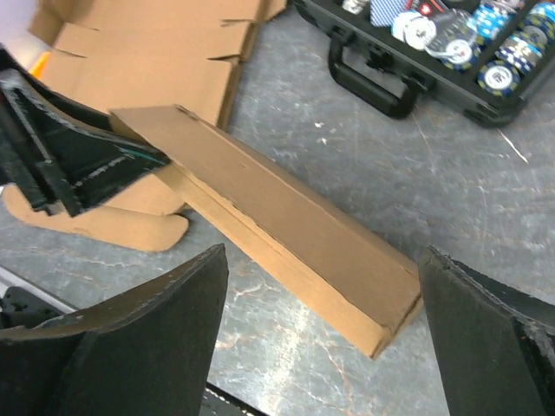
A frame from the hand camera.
Only counting the approach direction, the cardboard at (350, 276) is forward of the fingertip plane by 40 mm.
To line the gripper up with the cardboard at (350, 276), it needs to move 17 mm to the right.
